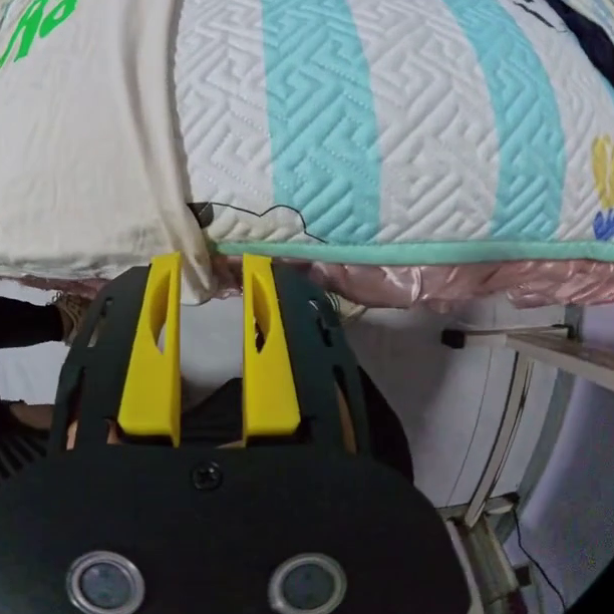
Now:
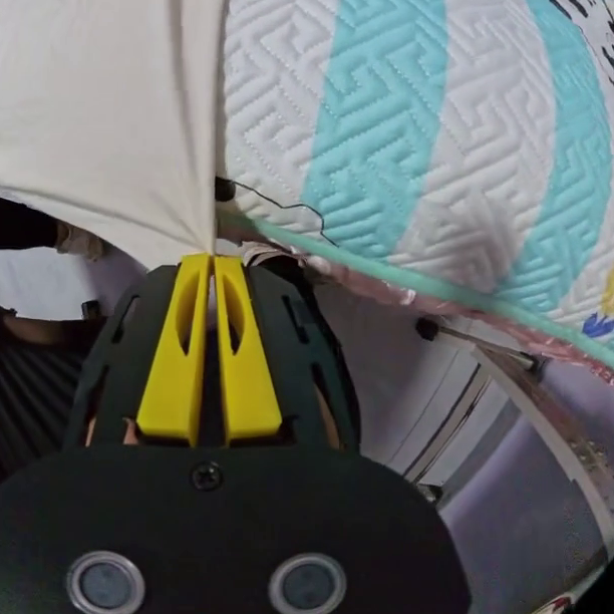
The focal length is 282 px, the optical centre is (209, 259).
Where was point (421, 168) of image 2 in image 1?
[372, 135]
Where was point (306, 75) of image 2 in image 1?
[250, 94]
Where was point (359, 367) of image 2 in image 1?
[397, 400]
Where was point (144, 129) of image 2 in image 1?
[123, 179]
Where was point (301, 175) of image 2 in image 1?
[268, 177]
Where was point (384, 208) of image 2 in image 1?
[353, 183]
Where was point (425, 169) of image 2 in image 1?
[376, 135]
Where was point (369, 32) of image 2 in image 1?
[292, 45]
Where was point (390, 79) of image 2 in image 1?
[320, 75]
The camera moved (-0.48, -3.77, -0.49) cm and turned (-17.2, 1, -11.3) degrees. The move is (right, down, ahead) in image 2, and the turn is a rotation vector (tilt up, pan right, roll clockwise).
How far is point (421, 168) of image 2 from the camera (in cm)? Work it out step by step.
Match in image 1: (372, 135)
Lens distortion: too large to triangulate
Depth by eye ≈ 11.1 cm
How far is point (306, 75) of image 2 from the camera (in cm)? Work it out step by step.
Match in image 1: (250, 94)
Lens distortion: too large to triangulate
Depth by eye ≈ 12.0 cm
